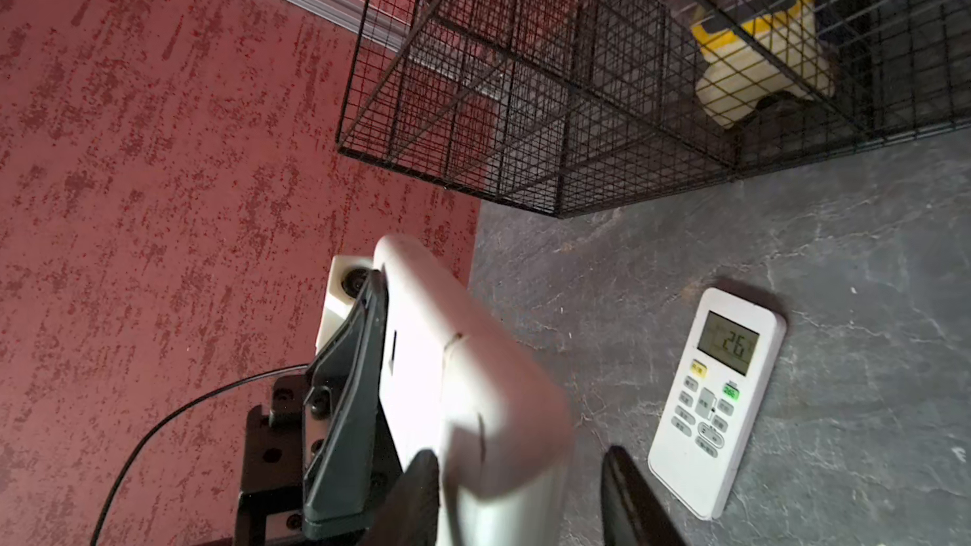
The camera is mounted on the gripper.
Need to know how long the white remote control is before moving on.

Approx. 129 mm

